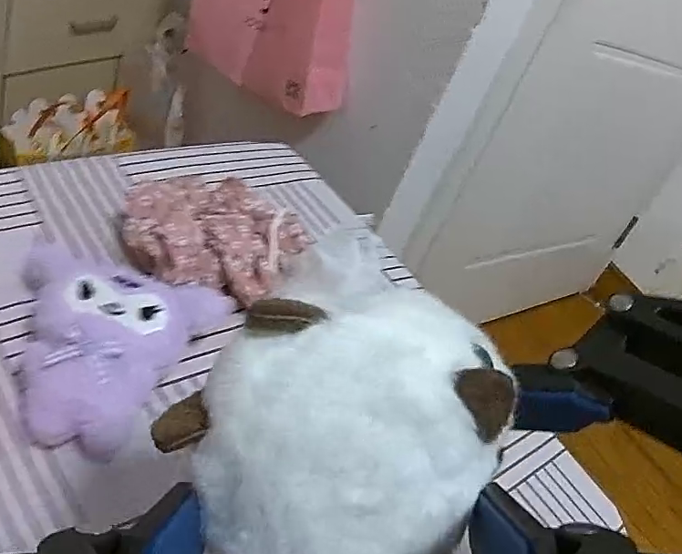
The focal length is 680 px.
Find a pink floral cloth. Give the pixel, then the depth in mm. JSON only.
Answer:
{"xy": [215, 236], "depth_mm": 372}

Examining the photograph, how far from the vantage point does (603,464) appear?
4.398ft

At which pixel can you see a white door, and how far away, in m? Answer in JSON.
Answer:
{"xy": [607, 49], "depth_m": 1.014}

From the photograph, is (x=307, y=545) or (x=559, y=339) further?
(x=559, y=339)

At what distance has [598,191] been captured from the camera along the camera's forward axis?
1.391 meters

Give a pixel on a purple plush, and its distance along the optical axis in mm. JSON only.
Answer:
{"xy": [106, 350], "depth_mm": 286}

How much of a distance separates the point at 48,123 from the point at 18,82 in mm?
102

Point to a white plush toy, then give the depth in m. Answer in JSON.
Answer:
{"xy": [343, 450], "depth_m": 0.129}

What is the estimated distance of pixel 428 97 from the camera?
89.3 centimetres

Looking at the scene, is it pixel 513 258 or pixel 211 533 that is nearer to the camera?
pixel 211 533

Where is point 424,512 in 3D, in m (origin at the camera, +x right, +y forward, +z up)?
(0.017, 0.128, -0.046)

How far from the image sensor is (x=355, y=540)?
0.126m

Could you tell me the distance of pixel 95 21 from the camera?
1146mm

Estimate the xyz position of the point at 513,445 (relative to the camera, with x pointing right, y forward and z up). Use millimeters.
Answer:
(102, 381, -97)

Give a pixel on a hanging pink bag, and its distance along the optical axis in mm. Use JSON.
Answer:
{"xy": [274, 13], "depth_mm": 955}

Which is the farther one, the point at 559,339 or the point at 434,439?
the point at 559,339

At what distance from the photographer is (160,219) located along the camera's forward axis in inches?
14.48

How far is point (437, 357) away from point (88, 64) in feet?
4.133

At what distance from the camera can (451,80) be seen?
0.867 meters

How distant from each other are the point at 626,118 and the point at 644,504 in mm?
798

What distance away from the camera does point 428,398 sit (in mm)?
132

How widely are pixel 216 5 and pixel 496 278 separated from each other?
77.5 centimetres
